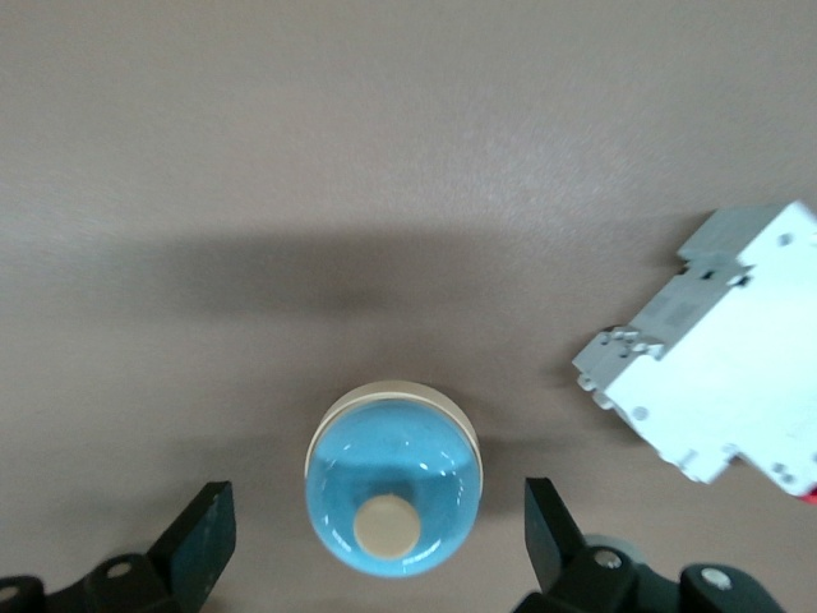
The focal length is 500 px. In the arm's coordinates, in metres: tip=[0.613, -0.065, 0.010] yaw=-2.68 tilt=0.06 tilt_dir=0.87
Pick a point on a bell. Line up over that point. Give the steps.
Bell: pixel (395, 496)
Where the gripper would land: (378, 488)
Error right in the picture: about 0.007 m
Error up in the picture: about 0.007 m
Picture right, in the arm's axes = (cos(yaw), sin(yaw)) = (cos(-2.68), sin(-2.68)) = (-0.895, -0.445)
Picture up, in the arm's axes = (-sin(yaw), cos(yaw)) = (0.445, -0.895)
Move = error right * picture right + error up * picture up = 0.007 * (-0.895, -0.445) + 0.007 * (0.445, -0.895) = (-0.003, -0.009) m
Target = tip + move = (0.613, -0.065) + (-0.003, -0.009) = (0.610, -0.074) m
Distance to move = sqrt((-0.003)^2 + (-0.009)^2) = 0.009 m
Lined up before moving (within 0.02 m)? 0.009 < 0.02, so yes
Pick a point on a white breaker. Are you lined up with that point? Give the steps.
White breaker: pixel (709, 383)
Where the gripper would land: (378, 488)
Error right in the picture: about 0.097 m
Error up in the picture: about 0.040 m
Picture right, in the arm's axes = (cos(yaw), sin(yaw)) = (cos(-2.68), sin(-2.68)) = (-0.895, -0.445)
Picture up, in the arm's axes = (-sin(yaw), cos(yaw)) = (0.445, -0.895)
Move = error right * picture right + error up * picture up = 0.097 * (-0.895, -0.445) + 0.040 * (0.445, -0.895) = (-0.069, -0.079) m
Target = tip + move = (0.613, -0.065) + (-0.069, -0.079) = (0.544, -0.144) m
Distance to move = sqrt((-0.069)^2 + (-0.079)^2) = 0.105 m
Lined up (within 0.02 m)? 0.105 >= 0.02, so no
